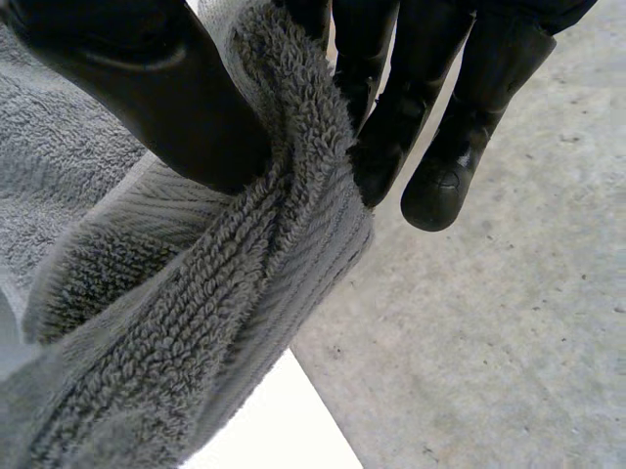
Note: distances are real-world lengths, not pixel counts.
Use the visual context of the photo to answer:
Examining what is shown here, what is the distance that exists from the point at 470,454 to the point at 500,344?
0.553ft

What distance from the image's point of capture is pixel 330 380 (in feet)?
2.206

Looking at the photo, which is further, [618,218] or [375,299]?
[375,299]

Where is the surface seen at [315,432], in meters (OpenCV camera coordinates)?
(0.009, 0.315, 0.599)

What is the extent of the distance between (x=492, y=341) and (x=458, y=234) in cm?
17.0

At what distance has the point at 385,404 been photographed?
626mm

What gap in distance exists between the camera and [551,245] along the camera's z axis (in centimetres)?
55.5

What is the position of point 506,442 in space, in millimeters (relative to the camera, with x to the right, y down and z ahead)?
(281, 302, 545)

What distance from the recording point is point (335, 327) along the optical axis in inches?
26.90

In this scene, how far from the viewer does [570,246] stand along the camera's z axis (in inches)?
21.42

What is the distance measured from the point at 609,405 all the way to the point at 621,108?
40.8cm

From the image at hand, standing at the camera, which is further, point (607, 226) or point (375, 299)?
point (375, 299)

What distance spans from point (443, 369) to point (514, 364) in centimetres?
10.1

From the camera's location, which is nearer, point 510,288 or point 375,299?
point 510,288

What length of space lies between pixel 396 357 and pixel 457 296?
13.9 cm

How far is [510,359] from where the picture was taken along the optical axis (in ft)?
1.829

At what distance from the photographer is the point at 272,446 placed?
0.518 meters

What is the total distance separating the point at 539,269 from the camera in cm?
55.7

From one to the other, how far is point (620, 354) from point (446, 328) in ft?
0.719

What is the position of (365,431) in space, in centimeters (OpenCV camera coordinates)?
(9.2, 33.1, 63.4)

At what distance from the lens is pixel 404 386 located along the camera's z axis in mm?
618
